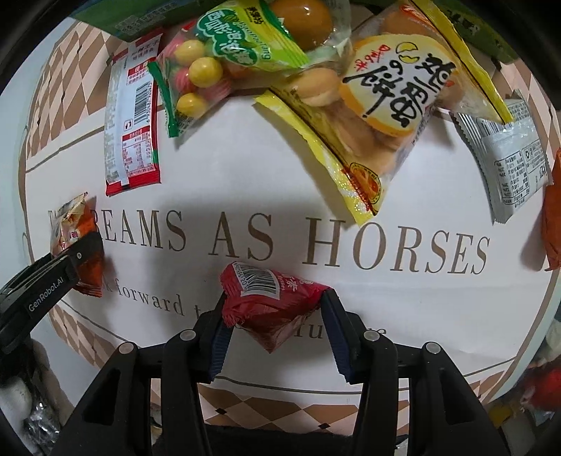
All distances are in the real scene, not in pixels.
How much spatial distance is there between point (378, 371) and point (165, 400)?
6.0 centimetres

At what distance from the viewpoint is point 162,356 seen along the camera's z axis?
0.183ft

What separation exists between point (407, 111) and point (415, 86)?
0.64 inches

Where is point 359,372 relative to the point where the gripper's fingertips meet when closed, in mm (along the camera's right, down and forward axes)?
(24, 8, -71)

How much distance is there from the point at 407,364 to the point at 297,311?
0.198 feet

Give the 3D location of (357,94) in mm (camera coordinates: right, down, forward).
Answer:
(33, -61, 74)

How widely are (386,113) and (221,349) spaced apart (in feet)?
0.391

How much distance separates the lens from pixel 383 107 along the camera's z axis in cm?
7.4

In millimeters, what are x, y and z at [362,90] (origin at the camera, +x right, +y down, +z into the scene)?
(35, -63, 73)

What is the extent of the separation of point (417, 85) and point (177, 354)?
0.482 ft

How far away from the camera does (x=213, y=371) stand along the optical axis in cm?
6.1

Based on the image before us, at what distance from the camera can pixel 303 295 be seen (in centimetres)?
10.9

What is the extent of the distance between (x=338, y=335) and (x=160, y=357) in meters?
0.068

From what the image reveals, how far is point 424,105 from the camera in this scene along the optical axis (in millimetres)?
69

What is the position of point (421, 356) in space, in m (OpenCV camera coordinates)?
(0.050, 0.042, 0.056)

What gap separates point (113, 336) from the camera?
0.545 ft

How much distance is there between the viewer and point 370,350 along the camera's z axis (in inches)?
2.45

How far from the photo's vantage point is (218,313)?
8.9 cm

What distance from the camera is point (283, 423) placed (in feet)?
0.527
